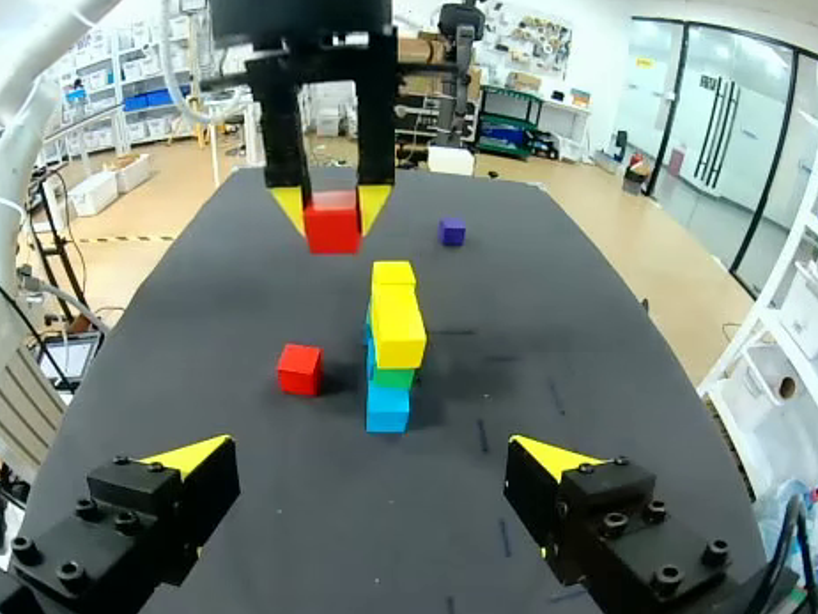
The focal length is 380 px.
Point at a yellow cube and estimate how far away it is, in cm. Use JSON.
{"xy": [399, 324], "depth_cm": 25.2}
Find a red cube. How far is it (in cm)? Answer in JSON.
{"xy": [300, 363], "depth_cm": 29.6}
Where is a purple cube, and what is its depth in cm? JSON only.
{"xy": [450, 227], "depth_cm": 50.5}
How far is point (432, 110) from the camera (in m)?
3.274
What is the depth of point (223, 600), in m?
0.169
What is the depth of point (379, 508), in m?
0.236
